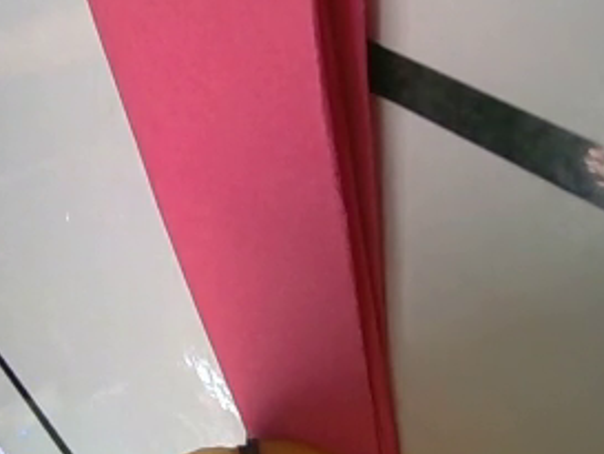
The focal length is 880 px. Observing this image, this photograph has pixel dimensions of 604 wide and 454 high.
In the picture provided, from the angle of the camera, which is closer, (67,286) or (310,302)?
(310,302)

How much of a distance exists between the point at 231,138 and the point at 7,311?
10.1 centimetres

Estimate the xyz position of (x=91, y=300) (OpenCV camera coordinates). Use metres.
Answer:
(-0.032, 0.011, 0.130)

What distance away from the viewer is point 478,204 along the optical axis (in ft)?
0.210

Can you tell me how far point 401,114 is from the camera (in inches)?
2.65

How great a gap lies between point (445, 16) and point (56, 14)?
0.065 metres

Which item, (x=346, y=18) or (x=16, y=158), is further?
(x=16, y=158)

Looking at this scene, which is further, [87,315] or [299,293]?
[87,315]

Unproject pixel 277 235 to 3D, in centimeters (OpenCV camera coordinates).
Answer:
(-0.2, 0.1, 8.1)

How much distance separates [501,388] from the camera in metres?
0.069

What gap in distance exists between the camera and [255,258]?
0.086m

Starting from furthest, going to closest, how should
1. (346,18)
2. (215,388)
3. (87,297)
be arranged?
1. (87,297)
2. (215,388)
3. (346,18)

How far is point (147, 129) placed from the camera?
0.094 metres

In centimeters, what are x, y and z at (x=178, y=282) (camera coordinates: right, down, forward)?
(-1.5, 0.7, 10.5)

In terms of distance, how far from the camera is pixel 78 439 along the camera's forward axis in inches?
6.07

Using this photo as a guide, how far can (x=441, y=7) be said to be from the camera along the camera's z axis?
0.061 m

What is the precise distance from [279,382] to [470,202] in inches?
1.36

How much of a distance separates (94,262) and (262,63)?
0.060 m

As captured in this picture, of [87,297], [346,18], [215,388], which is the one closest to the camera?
[346,18]

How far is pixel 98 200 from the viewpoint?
0.116 meters

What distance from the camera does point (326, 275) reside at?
78 mm

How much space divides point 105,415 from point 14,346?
38 millimetres
